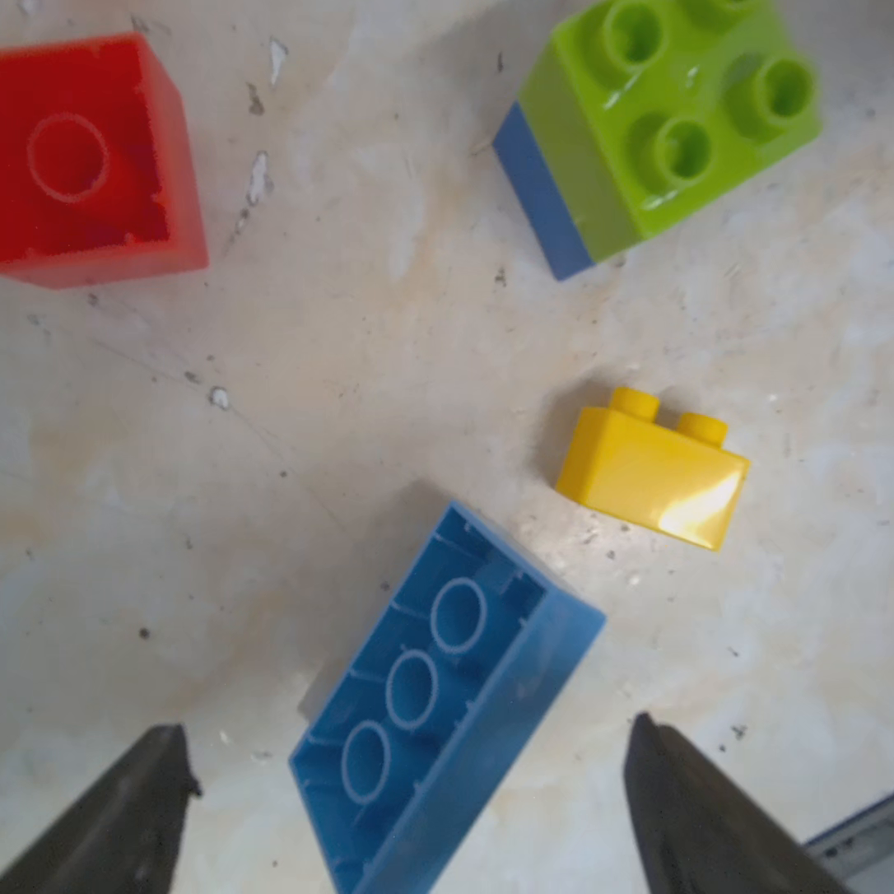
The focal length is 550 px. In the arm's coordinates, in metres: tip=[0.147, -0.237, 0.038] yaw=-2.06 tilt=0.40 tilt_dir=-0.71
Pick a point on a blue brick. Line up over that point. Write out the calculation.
Blue brick: at (445, 691)
Spot straight below the gripper: (392, 722)
Offset right in the image ≈ 0.009 m
Offset up in the image ≈ 0.006 m
Image right, in the arm's axes = (cos(yaw), sin(yaw)) = (cos(-2.06), sin(-2.06)) = (-0.470, -0.883)
Image up, in the arm's axes = (-sin(yaw), cos(yaw)) = (0.883, -0.470)
Move = offset right · image right + offset up · image up = 0.009 · (-0.470, -0.883) + 0.006 · (0.883, -0.470) = (0.001, -0.011) m
Target = tip + move = (0.147, -0.237) + (0.001, -0.011) = (0.148, -0.248) m
Length of the move = √(0.001² + (-0.011)²) = 0.011 m
Lined up before the move (within 0.02 m)? 0.011 < 0.02, so yes
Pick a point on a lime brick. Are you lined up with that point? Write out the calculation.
Lime brick: at (681, 86)
Spot straight below the gripper: (392, 722)
Offset right in the image ≈ 0.039 m
Offset up in the image ≈ 0.097 m
Image right, in the arm's axes = (cos(yaw), sin(yaw)) = (cos(-2.06), sin(-2.06)) = (-0.470, -0.883)
Image up, in the arm's axes = (-sin(yaw), cos(yaw)) = (0.883, -0.470)
Move = offset right · image right + offset up · image up = 0.039 · (-0.470, -0.883) + 0.097 · (0.883, -0.470) = (0.067, -0.080) m
Target = tip + move = (0.147, -0.237) + (0.067, -0.080) = (0.214, -0.317) m
Length of the move = √(0.067² + (-0.080)²) = 0.104 m
Lined up (within 0.02 m)? 0.104 ≥ 0.02, so no
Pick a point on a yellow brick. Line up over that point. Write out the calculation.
Yellow brick: at (654, 472)
Spot straight below the gripper: (392, 722)
Offset right in the image ≈ 0.050 m
Offset up in the image ≈ 0.042 m
Image right, in the arm's axes = (cos(yaw), sin(yaw)) = (cos(-2.06), sin(-2.06)) = (-0.470, -0.883)
Image up, in the arm's axes = (-sin(yaw), cos(yaw)) = (0.883, -0.470)
Move = offset right · image right + offset up · image up = 0.050 · (-0.470, -0.883) + 0.042 · (0.883, -0.470) = (0.014, -0.064) m
Target = tip + move = (0.147, -0.237) + (0.014, -0.064) = (0.161, -0.301) m
Length of the move = √(0.014² + (-0.064)²) = 0.066 m
Lined up before the move (within 0.02 m)? 0.066 ≥ 0.02, so no
